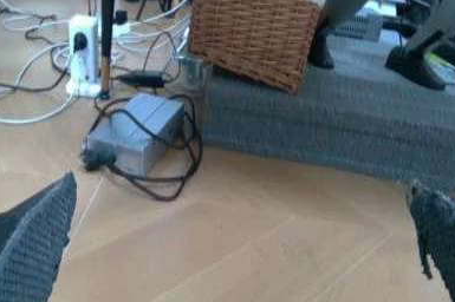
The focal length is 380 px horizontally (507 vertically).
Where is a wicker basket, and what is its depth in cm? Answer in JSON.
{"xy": [254, 19], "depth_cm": 88.1}
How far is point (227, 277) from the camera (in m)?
0.614
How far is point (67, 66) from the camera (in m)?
1.236
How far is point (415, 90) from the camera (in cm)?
105.8
